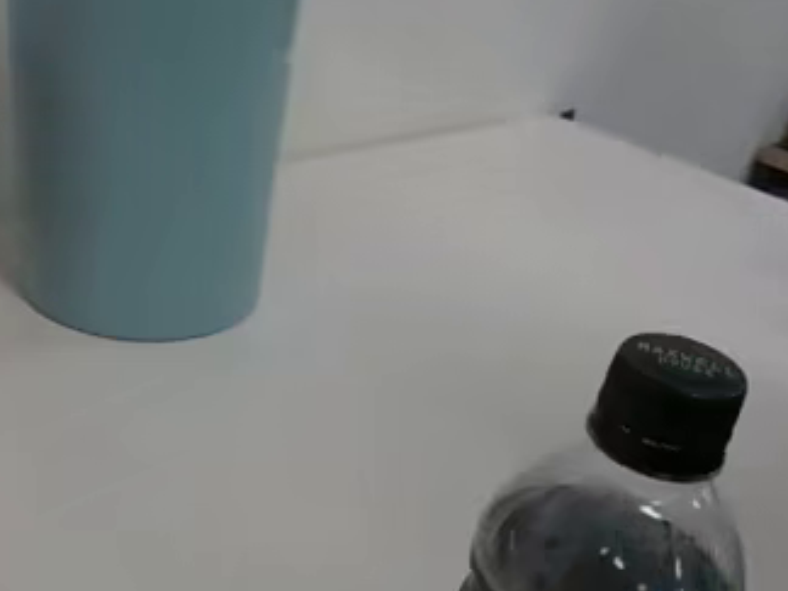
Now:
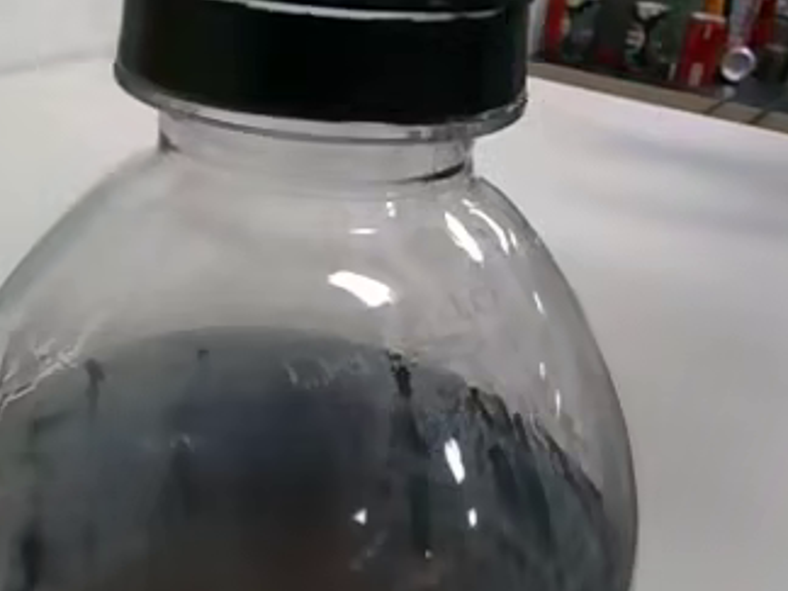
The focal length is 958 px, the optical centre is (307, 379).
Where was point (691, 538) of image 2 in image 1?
out of view
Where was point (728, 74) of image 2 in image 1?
out of view
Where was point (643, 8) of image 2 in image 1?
out of view
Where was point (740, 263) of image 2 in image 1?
out of view
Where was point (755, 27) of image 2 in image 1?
out of view
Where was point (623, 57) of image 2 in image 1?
out of view
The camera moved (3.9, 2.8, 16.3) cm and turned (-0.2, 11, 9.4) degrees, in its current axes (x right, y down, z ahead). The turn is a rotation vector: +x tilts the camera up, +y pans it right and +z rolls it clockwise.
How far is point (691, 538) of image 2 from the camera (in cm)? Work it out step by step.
In image 1: out of view, so can't triangulate
Estimated depth ≈ 29.4 cm
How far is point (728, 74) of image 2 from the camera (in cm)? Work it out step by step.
In image 1: out of view, so can't triangulate
Estimated depth ≈ 161.5 cm
